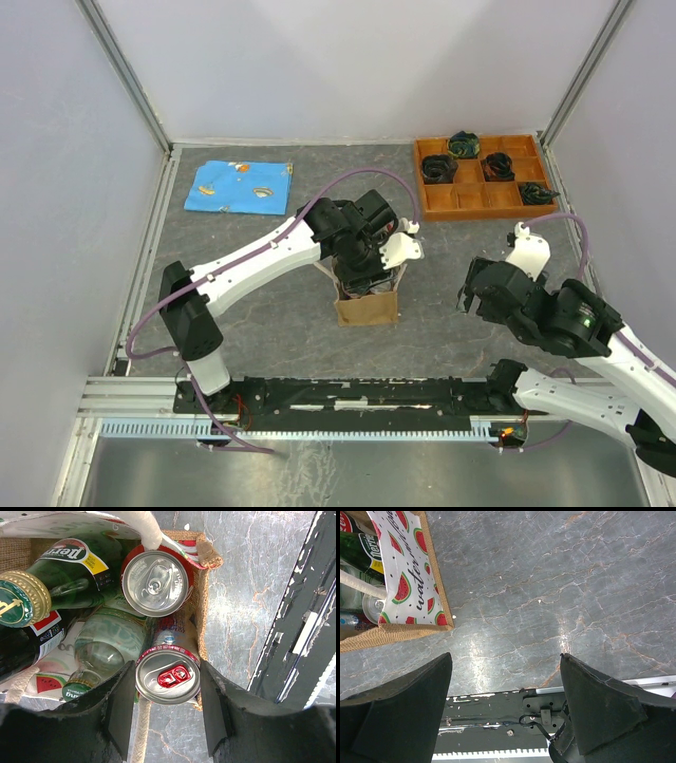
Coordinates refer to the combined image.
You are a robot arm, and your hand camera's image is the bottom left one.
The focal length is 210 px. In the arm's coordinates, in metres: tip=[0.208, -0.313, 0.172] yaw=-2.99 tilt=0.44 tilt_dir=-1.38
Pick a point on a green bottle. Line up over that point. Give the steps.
Green bottle: pixel (63, 569)
Spot straight below the gripper: (167, 663)
Gap right in the picture ≈ -0.068 m
Gap up in the picture ≈ 0.065 m
Picture right, in the arm's axes = (cos(yaw), sin(yaw)) = (cos(-2.99), sin(-2.99)) = (-0.989, -0.151)
Picture up, in the arm's axes = (-sin(yaw), cos(yaw)) = (0.151, -0.989)
Move = gap right × picture right + gap up × picture up = -0.068 × (-0.989, -0.151) + 0.065 × (0.151, -0.989) = (0.077, -0.054) m
Target = tip + move = (0.208, -0.313) + (0.077, -0.054) = (0.285, -0.367) m
Length of the move = √(0.077² + (-0.054)²) = 0.094 m
Lined up to begin with (within 0.02 m)? 0.094 ≥ 0.02, so no
